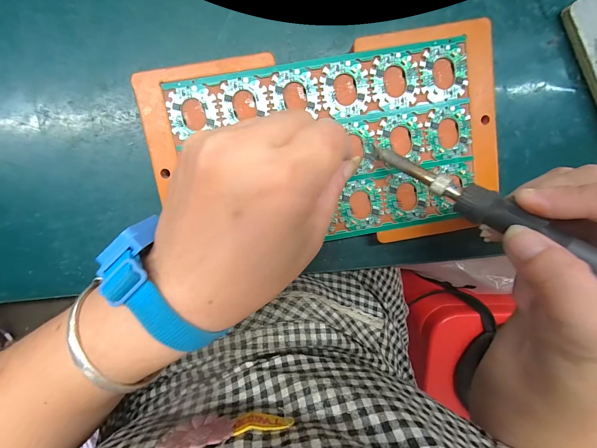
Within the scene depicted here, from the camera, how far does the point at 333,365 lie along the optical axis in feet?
0.679

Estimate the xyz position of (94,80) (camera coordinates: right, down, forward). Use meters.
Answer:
(-0.140, -0.098, 0.186)

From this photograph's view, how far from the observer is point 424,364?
0.551m

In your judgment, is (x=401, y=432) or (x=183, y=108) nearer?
(x=401, y=432)

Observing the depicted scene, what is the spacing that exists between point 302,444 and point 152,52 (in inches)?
10.21

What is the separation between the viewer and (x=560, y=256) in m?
0.120

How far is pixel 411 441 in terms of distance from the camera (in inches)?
5.73

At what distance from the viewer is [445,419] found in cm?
18.2

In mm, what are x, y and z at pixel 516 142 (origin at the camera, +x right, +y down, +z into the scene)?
(170, -63, 211)

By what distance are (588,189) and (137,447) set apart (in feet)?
0.841

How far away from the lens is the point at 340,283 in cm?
31.0

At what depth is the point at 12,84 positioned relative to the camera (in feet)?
0.607

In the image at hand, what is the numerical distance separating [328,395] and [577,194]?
17.0cm

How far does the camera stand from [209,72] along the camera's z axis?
0.578ft

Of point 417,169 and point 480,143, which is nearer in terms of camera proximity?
point 417,169

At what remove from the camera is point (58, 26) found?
0.179 metres

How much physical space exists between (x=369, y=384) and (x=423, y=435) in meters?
0.044

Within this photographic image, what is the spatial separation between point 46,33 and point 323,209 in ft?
0.719

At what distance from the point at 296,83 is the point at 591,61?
21.3 cm

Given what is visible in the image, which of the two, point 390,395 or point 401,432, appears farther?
point 390,395

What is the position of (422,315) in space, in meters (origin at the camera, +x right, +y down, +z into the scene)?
(0.261, 0.194, 0.571)
